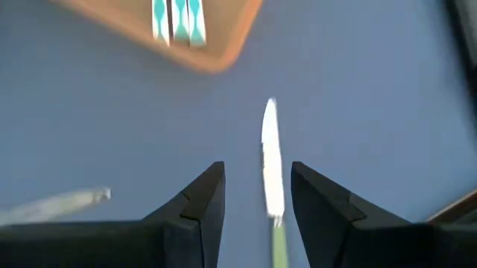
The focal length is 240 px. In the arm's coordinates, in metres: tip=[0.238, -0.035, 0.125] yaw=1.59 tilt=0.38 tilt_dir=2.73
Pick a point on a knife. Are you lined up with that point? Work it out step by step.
Knife: at (270, 138)
Where the gripper would land: (225, 149)
Offset right in the picture ≈ 0.046 m
Offset up in the picture ≈ 0.010 m
Picture right, in the arm's axes = (cos(yaw), sin(yaw)) = (cos(1.59), sin(1.59)) = (-0.019, 1.000)
Picture up, in the arm's axes = (-sin(yaw), cos(yaw)) = (-1.000, -0.019)
Move = offset right × picture right + offset up × picture up = 0.046 × (-0.019, 1.000) + 0.010 × (-1.000, -0.019) = (-0.011, 0.046) m
New position = tip + move = (0.238, -0.035) + (-0.011, 0.046) = (0.227, 0.011) m
Length of the move = √((-0.011)² + 0.046²) = 0.047 m
Lined up (within 0.02 m)? 0.047 ≥ 0.02, so no
